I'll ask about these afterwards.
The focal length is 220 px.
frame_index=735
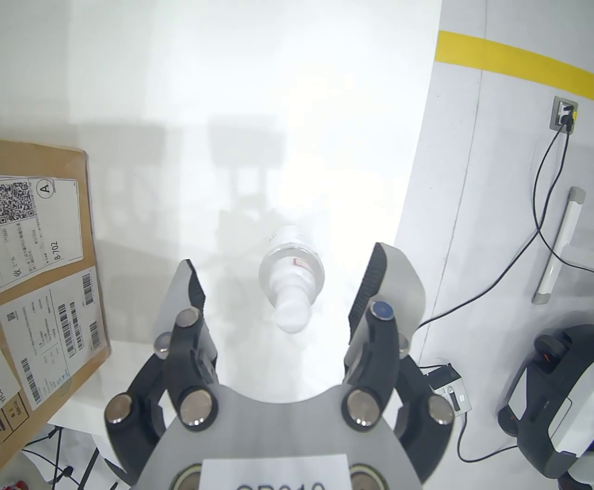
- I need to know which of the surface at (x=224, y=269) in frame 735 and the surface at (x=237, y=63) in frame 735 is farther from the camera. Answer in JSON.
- {"value": "surface at (x=224, y=269) in frame 735"}
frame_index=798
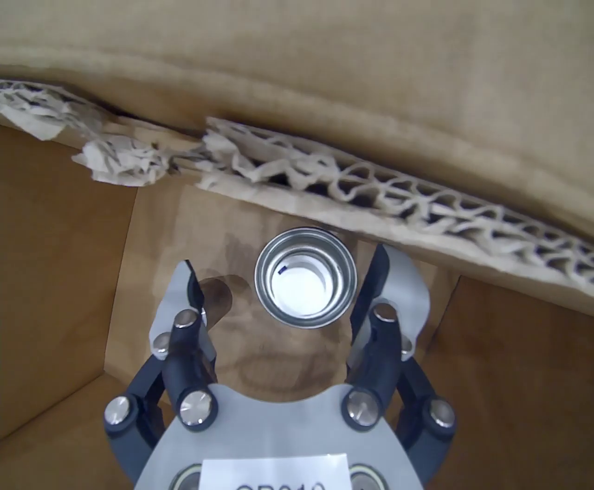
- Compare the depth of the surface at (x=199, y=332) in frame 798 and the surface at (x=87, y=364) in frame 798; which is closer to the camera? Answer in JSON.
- {"value": "surface at (x=199, y=332) in frame 798"}
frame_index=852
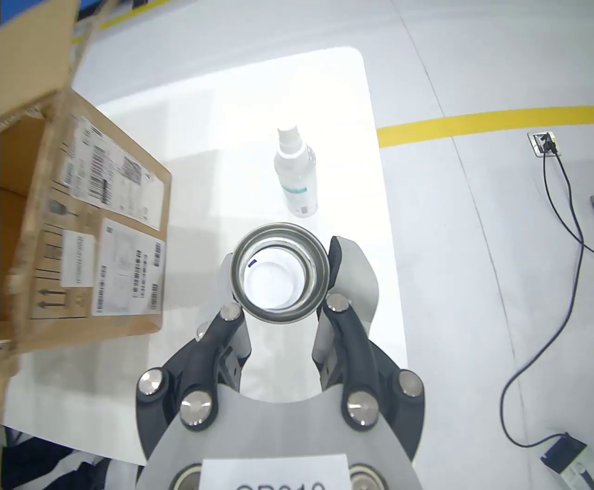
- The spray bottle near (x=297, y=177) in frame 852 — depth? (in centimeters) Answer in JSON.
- {"value_cm": 20.5}
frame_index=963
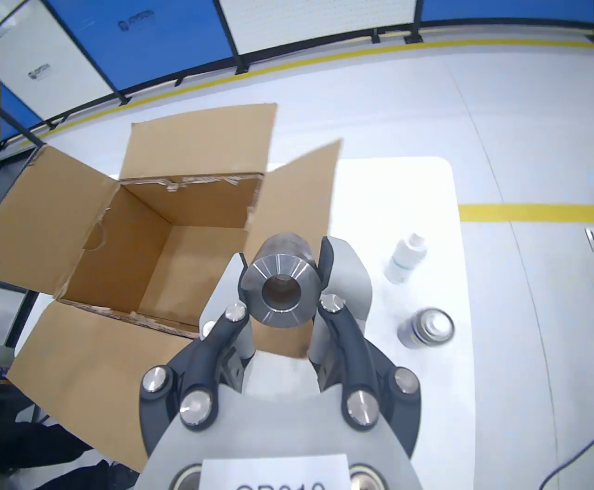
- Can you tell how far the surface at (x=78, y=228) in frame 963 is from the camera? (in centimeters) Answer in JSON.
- {"value_cm": 36.9}
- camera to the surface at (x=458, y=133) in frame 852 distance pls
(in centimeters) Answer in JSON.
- {"value_cm": 89.1}
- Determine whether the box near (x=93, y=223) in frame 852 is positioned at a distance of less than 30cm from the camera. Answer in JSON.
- {"value": true}
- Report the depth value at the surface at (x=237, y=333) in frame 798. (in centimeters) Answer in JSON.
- {"value_cm": 20.3}
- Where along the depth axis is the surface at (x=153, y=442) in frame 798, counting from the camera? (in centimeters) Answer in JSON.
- {"value_cm": 6.4}
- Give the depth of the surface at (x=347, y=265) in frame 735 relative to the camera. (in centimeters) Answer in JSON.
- {"value_cm": 22.6}
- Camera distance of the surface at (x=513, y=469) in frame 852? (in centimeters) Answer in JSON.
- {"value_cm": 59.2}
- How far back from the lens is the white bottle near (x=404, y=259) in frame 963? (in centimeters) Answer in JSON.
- {"value_cm": 30.2}
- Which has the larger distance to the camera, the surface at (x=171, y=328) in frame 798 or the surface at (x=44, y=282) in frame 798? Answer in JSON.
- {"value": "surface at (x=44, y=282) in frame 798"}
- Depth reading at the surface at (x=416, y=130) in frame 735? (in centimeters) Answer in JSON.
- {"value_cm": 19.2}
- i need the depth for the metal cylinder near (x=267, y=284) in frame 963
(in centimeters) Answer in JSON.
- {"value_cm": 11.0}
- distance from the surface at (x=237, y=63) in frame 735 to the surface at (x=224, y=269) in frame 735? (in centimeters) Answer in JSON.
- {"value_cm": 18.3}
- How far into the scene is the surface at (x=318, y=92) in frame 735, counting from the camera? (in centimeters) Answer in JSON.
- {"value_cm": 18.3}
